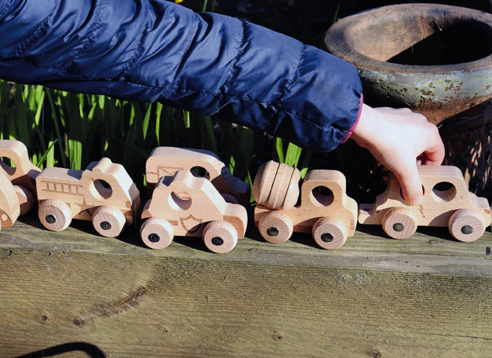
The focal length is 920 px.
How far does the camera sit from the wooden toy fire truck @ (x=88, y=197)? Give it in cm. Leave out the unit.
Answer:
100.7
